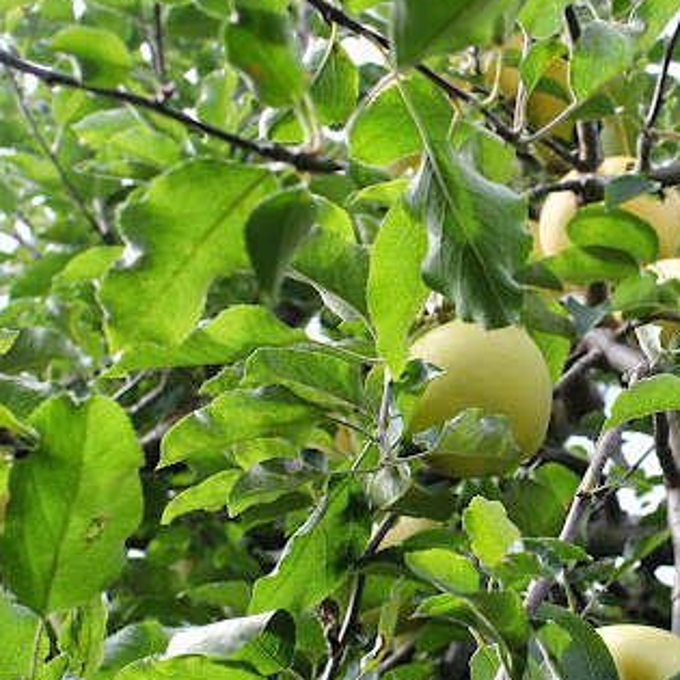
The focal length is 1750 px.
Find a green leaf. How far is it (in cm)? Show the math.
Location: (72, 506)
Endpoints: (44, 616), (100, 398)
Size in pixels = sqrt((100 - 44)**2 + (616 - 398)**2) = 225 px
Physical size ~ 6.7 cm
Distance from the camera = focal length * physical size / size in pixels = 1750 * 6.7 / 225 = 52.1 cm
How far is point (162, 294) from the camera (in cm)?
49.0
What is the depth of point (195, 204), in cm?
49.1
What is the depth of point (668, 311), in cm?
83.4
